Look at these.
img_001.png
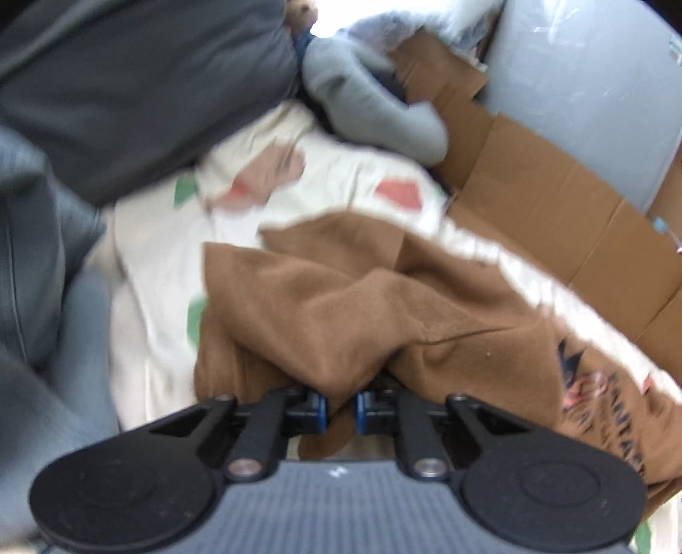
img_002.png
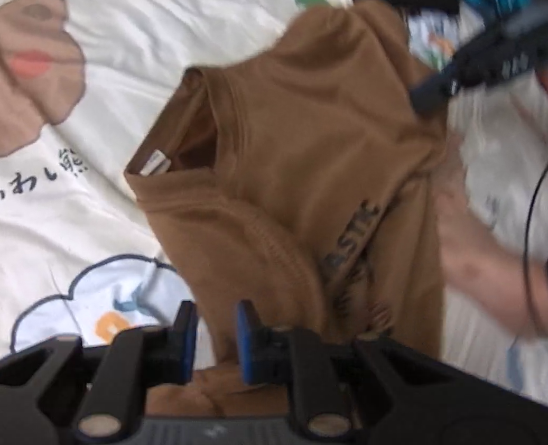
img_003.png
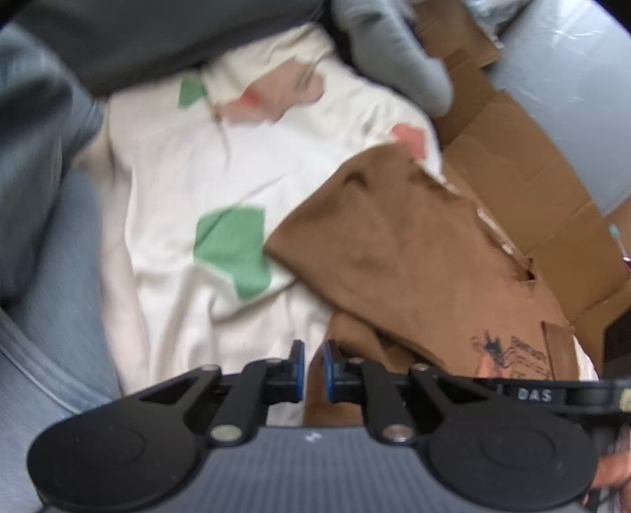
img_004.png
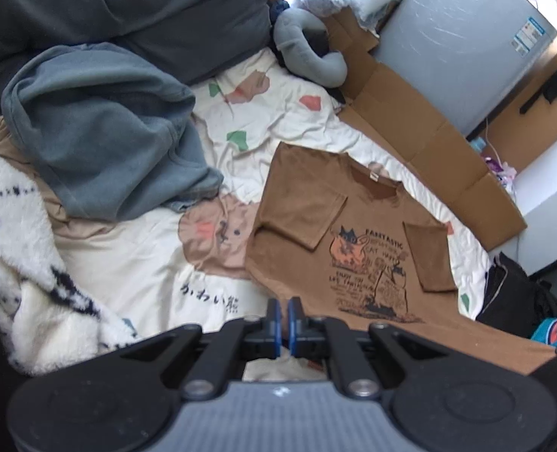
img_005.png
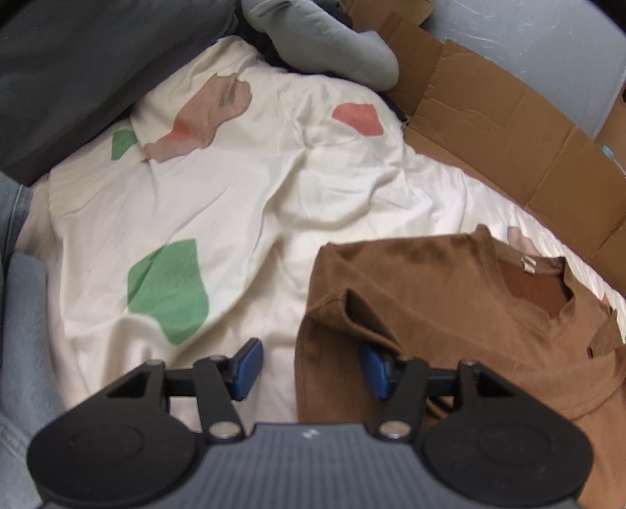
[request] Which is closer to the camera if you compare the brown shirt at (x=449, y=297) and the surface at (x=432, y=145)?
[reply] brown shirt at (x=449, y=297)
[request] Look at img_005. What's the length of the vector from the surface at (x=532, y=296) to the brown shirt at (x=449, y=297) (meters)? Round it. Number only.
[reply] 0.14
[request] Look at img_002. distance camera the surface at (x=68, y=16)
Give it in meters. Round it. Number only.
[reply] 0.30
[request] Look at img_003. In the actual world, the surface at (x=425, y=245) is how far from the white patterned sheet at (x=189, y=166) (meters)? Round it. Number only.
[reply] 0.24
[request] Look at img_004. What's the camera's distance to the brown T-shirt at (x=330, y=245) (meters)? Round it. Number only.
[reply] 0.57
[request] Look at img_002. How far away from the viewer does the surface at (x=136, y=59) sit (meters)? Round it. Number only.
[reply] 0.31
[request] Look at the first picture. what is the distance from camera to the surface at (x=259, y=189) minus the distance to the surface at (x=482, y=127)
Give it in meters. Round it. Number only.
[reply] -0.15
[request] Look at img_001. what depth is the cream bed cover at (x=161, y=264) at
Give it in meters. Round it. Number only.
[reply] 0.25
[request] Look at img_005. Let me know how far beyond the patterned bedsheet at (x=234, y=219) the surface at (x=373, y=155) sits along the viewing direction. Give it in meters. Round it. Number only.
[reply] 0.10
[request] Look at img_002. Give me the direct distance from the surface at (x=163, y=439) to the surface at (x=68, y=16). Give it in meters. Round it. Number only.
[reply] 0.39
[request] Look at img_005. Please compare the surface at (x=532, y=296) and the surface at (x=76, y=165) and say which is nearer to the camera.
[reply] surface at (x=76, y=165)
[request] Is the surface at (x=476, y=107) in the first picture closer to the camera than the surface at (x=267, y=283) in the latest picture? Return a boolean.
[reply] False
